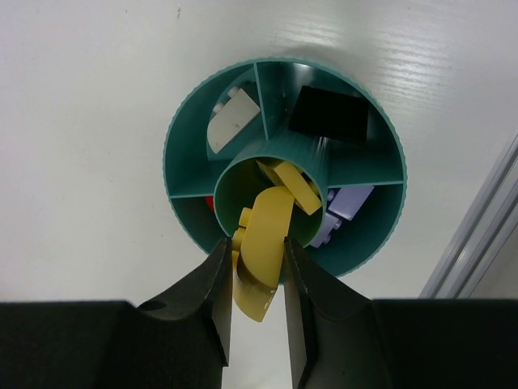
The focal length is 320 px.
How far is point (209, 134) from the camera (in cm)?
22.3
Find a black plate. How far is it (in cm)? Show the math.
Pixel: (329, 114)
Opposite edges: (294, 107), (367, 123)
Apparent span = √((367 - 294)² + (123 - 107)²) = 75 px
Physical span ≈ 4.8 cm
Depth = focal length · physical span / apparent span = 320 · 4.8 / 75 = 20.5 cm
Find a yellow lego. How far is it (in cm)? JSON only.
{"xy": [263, 243], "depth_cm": 15.3}
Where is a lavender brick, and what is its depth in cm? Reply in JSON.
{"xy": [344, 209], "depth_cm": 22.5}
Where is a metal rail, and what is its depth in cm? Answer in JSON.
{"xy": [477, 243], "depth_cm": 30.4}
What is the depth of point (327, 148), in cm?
21.8
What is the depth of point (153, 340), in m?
0.040
